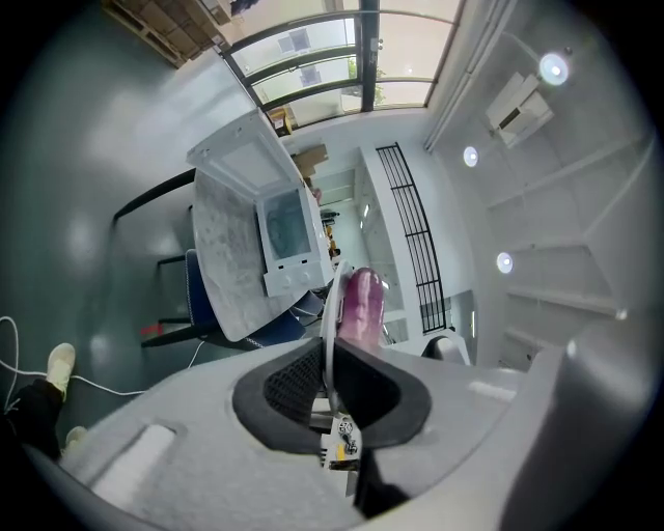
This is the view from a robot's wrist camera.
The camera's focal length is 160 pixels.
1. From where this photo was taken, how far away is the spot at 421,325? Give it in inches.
About 165.5 in.
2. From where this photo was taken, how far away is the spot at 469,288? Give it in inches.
About 163.3 in.
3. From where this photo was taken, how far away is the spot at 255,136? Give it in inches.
About 12.3 in.
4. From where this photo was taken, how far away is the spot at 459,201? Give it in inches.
About 165.4 in.
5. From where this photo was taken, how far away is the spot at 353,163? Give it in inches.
About 213.3 in.
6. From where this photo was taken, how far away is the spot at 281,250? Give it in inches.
About 25.1 in.
